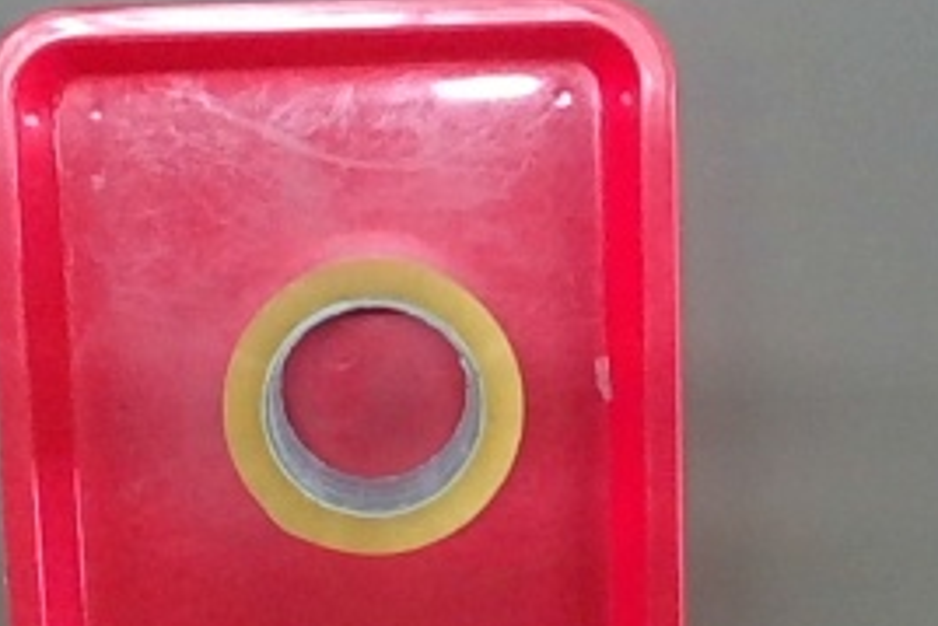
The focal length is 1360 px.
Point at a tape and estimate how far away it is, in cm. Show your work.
Location: (407, 512)
Edges: (225, 407), (523, 407)
Size in the image = 523 - 225 = 298 px
Actual size ~ 11.1 cm
Distance = focal length * actual size / size in the image = 1360 * 11.1 / 298 = 50.7 cm
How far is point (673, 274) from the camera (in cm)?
53.2
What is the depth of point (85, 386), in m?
0.552
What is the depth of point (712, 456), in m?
0.559
